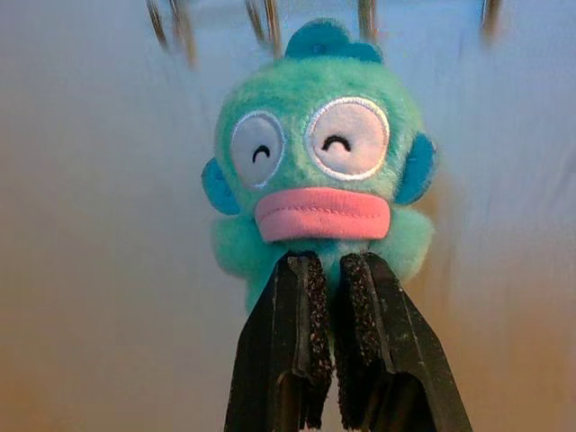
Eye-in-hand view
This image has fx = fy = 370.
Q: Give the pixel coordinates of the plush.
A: [315, 181]
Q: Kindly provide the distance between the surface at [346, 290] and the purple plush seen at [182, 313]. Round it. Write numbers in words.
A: no purple plush in this image
